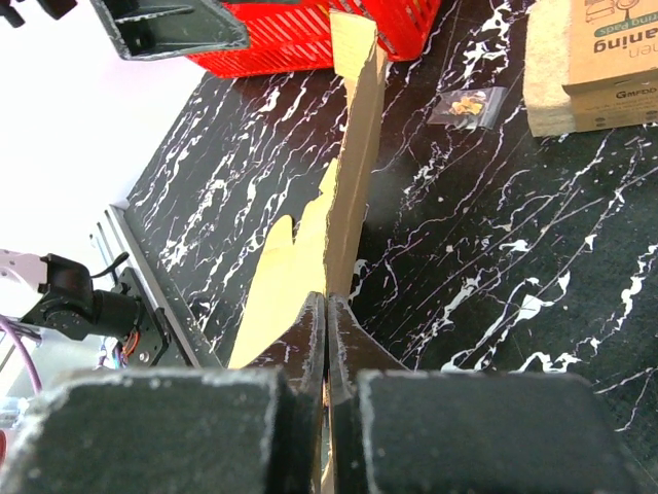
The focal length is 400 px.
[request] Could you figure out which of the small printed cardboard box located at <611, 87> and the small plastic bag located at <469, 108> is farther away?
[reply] The farther one is the small plastic bag.
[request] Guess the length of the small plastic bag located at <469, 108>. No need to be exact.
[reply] Roughly 6 centimeters at its longest.
